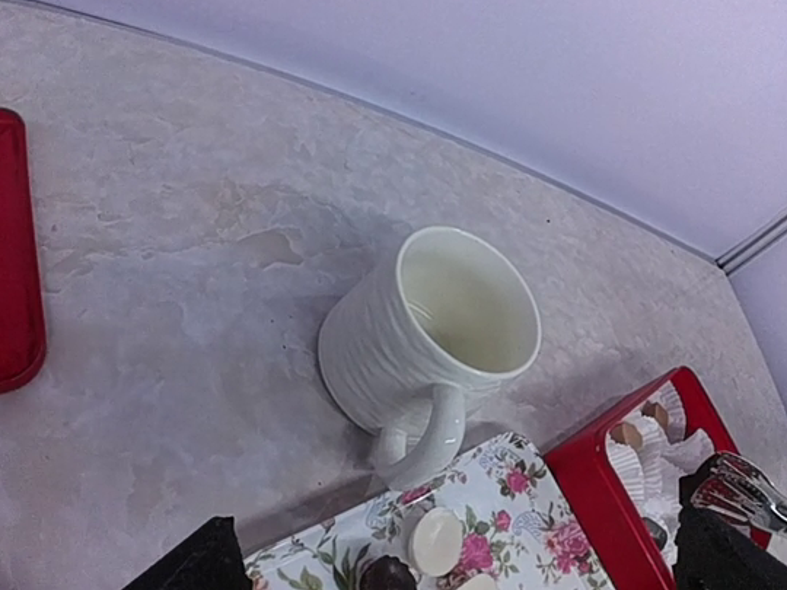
Placing ten identical items end to end, which would make the shorter row: ten of the dark sweet or the white mug? the dark sweet
If the dark sweet and the white mug were each packed in a box cut exactly to size, which box would the dark sweet go into, the smaller box or the bigger box? the smaller box
In image coordinates where y increases downward, which object has the smaller y value: the white mug or the dark sweet? the white mug
Tapping the floral tray at pixel (525,539) on its left edge sends it which way, toward the centre or away from the centre of the image? away from the centre
